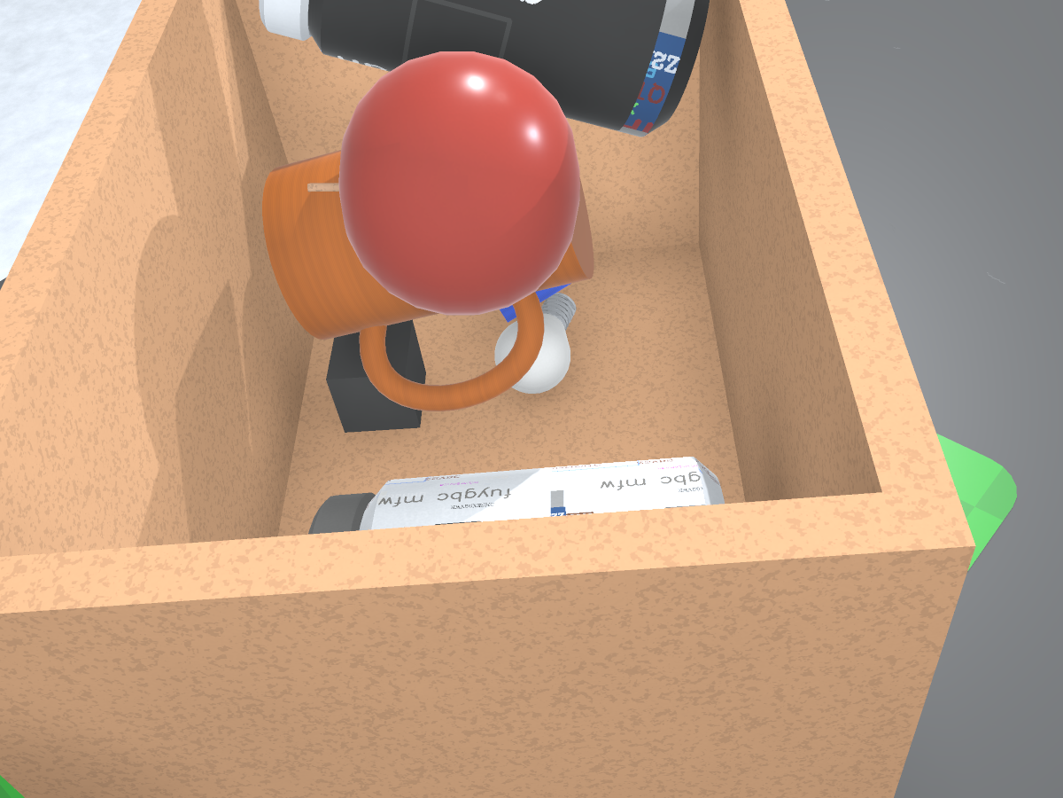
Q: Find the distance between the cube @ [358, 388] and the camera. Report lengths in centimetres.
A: 42.4
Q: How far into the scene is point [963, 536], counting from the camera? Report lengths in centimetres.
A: 18.3
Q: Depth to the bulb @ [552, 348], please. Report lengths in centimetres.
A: 42.7
